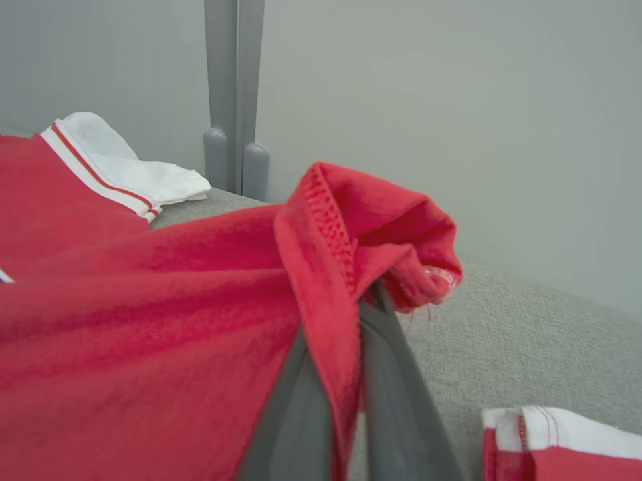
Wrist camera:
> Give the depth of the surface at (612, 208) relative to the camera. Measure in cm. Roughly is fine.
About 49cm
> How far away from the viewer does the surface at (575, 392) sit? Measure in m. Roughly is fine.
About 0.21m
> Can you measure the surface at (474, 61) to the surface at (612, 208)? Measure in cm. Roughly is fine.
About 34cm
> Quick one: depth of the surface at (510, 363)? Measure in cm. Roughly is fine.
About 21cm
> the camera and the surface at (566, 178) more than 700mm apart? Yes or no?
No
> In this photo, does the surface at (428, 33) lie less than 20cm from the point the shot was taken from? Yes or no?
No
